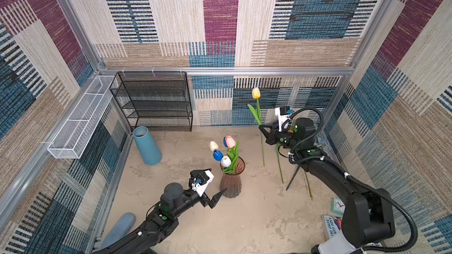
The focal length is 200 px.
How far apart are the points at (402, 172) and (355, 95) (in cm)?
42.6
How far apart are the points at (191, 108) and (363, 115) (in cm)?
85.0
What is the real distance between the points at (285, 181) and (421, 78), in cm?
62.1
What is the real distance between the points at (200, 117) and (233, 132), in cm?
22.1
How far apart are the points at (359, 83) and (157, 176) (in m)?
1.082
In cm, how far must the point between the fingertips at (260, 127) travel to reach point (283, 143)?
13.9
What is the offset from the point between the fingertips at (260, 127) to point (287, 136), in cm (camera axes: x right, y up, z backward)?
7.6, -4.5, 11.1
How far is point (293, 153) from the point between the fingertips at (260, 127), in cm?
21.8
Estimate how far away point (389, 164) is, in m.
0.793
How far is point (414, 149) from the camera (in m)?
0.684
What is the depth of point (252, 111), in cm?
82.4
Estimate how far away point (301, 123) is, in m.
0.674
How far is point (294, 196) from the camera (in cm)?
96.0
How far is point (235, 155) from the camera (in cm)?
78.8
